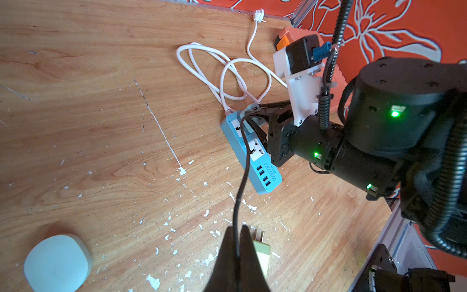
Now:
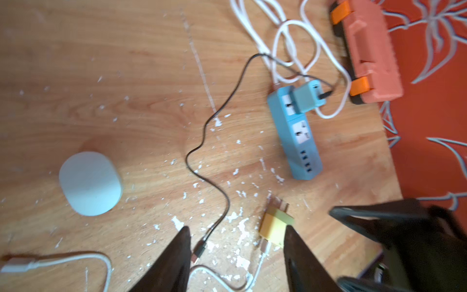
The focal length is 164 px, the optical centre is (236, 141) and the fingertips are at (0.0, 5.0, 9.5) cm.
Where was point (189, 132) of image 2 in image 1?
[155, 188]
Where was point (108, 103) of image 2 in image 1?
[72, 182]
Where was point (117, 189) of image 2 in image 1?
[84, 265]
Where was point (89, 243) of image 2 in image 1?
out of view
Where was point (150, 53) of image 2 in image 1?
[110, 126]
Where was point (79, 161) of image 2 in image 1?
[44, 247]
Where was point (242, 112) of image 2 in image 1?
[205, 154]
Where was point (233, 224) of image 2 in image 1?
[211, 266]
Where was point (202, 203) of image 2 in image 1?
[176, 253]
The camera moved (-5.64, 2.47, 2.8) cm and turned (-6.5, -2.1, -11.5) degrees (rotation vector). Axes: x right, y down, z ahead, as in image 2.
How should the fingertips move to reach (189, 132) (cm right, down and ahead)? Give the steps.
Match in image 1: (155, 188)
Lens distortion: small
With the camera's turn undone = (155, 188) rotated by (6.5, 2.1, 11.5) degrees = (158, 152)
Disparity in x = 158 - 189 = -31 px
Pixels from centre = 158 - 236 = -78 px
Depth = (focal length · move right - pixels from centre · move ahead) / disparity = (164 · (-5.64) - (-78) · 2.8) / (-31) = (-924.96 - (-218.4)) / (-31) = -706.56 / (-31) = 22.8 cm
Right of the camera ≈ -6.5 cm
Down from the camera ≈ -1.1 cm
From the fingertips = (right, down, depth) - fingertips = (-6.5, -1.1, 22.8) - (0.0, 5.0, 9.5) = (-6.5, -6.1, 13.3) cm
Between the fingers? no
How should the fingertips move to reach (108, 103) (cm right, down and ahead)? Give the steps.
Match in image 1: (72, 182)
Lens distortion: small, but non-square pixels can throw off triangulation
Depth ≈ 19.2 cm
Right of the camera ≈ -15.0 cm
Down from the camera ≈ -4.1 cm
From the fingertips = (right, down, depth) - fingertips = (-15.0, -4.1, 19.2) - (0.0, 5.0, 9.5) = (-15.0, -9.1, 9.7) cm
Between the fingers? no
